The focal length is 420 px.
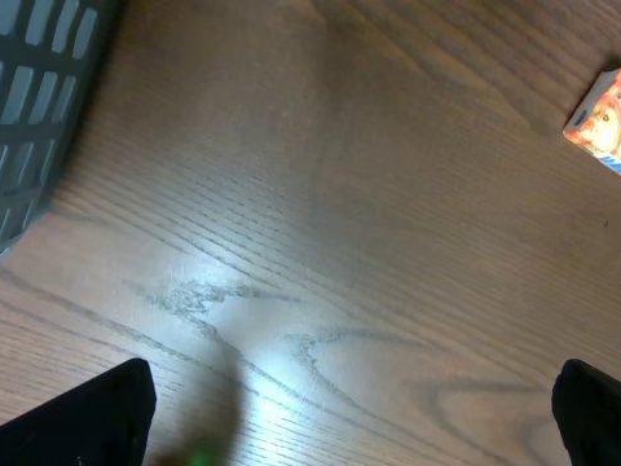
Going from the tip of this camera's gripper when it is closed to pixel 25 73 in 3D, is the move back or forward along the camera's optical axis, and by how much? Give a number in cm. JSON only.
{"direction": "forward", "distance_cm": 9.3}

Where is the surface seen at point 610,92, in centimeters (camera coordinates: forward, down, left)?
(25.6, -9.3, -19.7)

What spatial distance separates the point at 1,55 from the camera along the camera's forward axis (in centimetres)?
16.6

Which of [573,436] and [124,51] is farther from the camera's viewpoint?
[124,51]

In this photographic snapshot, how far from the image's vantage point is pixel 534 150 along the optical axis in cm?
29.1

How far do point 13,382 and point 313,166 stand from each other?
26.5 centimetres

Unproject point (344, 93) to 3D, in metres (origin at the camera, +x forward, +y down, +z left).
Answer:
(0.281, -0.093, -0.023)

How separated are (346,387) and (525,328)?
152 millimetres

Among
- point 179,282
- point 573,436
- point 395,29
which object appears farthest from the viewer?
point 179,282

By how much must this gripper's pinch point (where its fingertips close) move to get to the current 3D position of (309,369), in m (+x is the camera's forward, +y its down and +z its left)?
(0.230, 0.071, 0.009)

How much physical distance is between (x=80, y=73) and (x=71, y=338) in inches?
7.19

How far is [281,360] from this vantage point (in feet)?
1.059

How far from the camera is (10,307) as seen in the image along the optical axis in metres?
0.308

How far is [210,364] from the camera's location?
322 millimetres

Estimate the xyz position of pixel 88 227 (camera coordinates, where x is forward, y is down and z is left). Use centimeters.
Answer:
(29.7, -0.4, 14.8)

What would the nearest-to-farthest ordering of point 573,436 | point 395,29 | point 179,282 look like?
point 573,436 < point 395,29 < point 179,282

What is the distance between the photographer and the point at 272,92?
11.03 inches

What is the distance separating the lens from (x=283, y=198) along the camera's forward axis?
296 millimetres

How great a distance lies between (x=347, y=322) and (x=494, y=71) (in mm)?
209

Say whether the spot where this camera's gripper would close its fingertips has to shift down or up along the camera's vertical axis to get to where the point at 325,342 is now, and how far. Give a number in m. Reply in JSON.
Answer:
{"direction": "down", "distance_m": 0.049}

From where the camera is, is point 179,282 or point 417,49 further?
point 179,282

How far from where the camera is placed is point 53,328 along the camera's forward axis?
31.3cm

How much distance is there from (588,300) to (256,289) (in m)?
0.264

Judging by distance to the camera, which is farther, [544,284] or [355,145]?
[544,284]

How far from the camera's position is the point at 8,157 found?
20.5cm

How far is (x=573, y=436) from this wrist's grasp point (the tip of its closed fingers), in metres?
0.049

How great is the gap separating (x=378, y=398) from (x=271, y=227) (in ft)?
0.533
